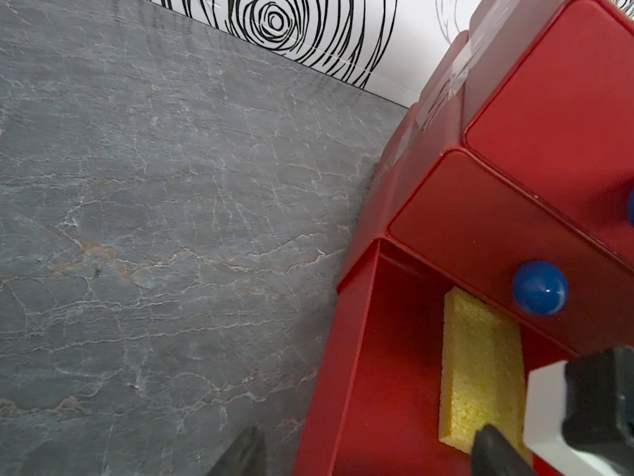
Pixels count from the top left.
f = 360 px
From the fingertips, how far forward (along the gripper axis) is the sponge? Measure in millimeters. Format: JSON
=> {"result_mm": 153}
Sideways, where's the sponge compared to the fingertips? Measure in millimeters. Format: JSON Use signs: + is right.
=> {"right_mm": 94}
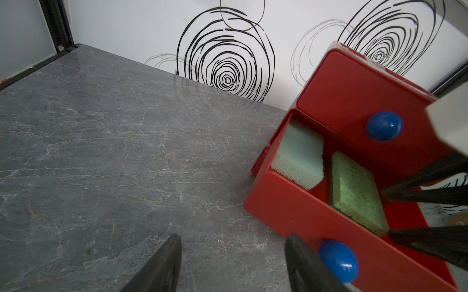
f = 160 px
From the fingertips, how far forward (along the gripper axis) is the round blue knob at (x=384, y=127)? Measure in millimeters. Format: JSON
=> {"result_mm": 102}
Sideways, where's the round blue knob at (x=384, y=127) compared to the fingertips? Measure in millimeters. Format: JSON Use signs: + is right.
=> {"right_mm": 162}
